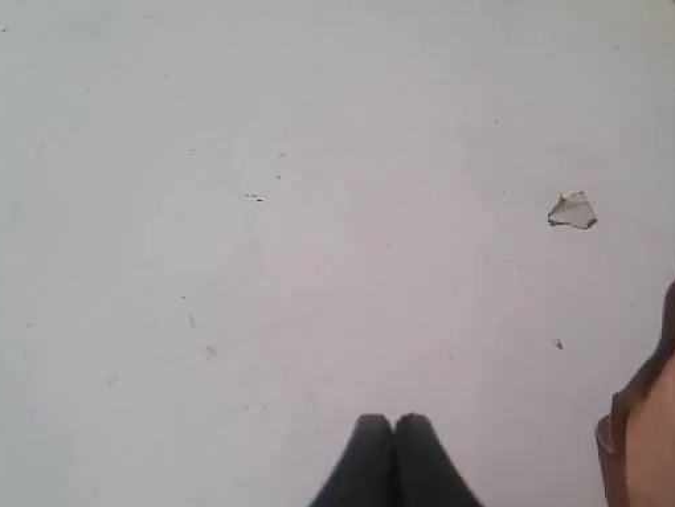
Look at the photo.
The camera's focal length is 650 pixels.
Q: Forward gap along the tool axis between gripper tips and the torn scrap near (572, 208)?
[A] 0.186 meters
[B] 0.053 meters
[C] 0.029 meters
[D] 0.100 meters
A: A
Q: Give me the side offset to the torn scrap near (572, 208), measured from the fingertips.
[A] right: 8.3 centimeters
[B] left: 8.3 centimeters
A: A
